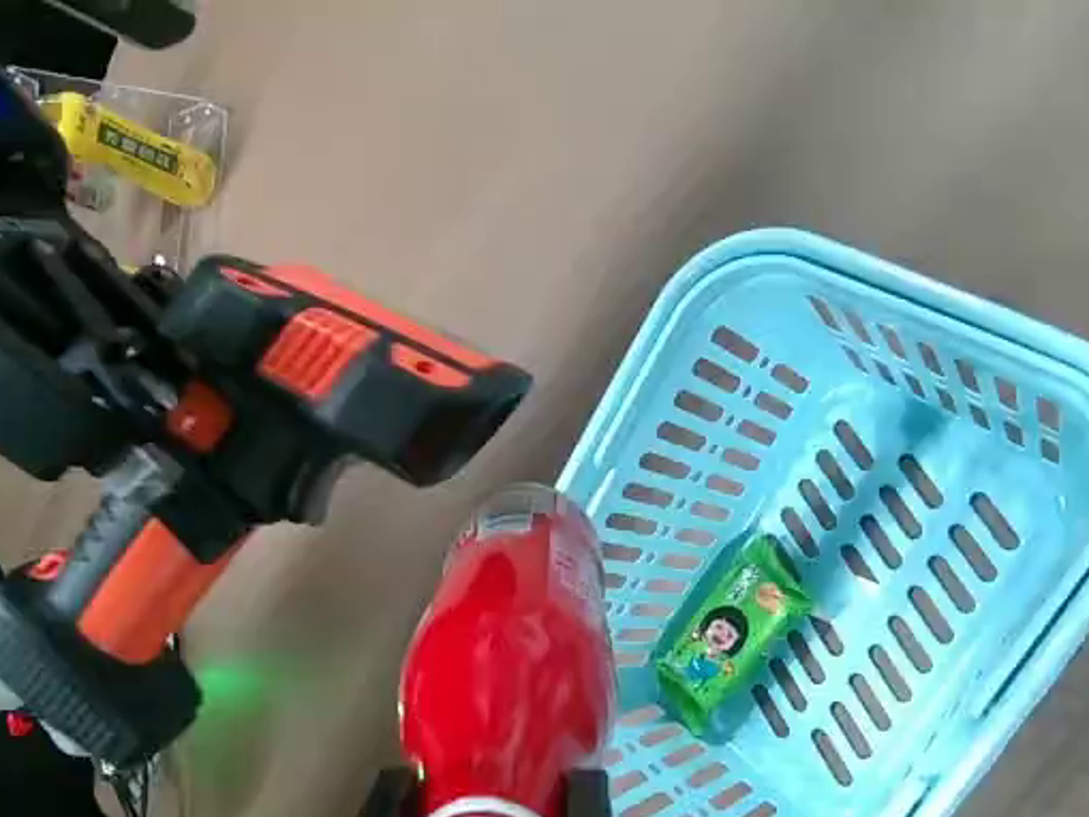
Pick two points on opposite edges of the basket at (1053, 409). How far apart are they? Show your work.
True size ≈ 23.2 cm
Opposite edges: (578, 440), (1039, 699)
Size in pixels = sqrt((1039 - 578)^2 + (699 - 440)^2) = 529 px
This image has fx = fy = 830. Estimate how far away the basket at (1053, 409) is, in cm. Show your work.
Depth = focal length * true size / size in pixels = 830 * 23.2 / 529 = 36.4 cm
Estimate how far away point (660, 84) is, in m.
0.634
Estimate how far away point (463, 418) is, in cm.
24.5
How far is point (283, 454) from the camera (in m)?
0.283
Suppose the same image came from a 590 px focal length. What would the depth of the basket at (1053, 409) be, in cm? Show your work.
Depth = focal length * true size / size in pixels = 590 * 23.2 / 529 = 25.9 cm
